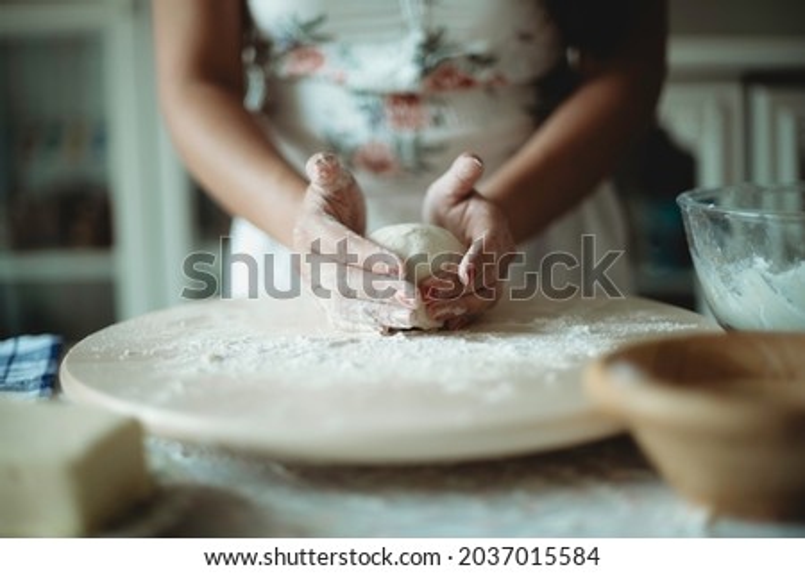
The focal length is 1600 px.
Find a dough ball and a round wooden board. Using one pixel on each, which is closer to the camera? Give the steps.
Dough ball: at (421, 247), depth ≈ 137.9 cm
Round wooden board: at (362, 378), depth ≈ 118.3 cm
Compare the depths: 118.3 < 137.9
Closer: round wooden board
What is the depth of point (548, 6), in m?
1.683
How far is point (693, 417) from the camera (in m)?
0.958
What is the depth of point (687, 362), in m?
1.060
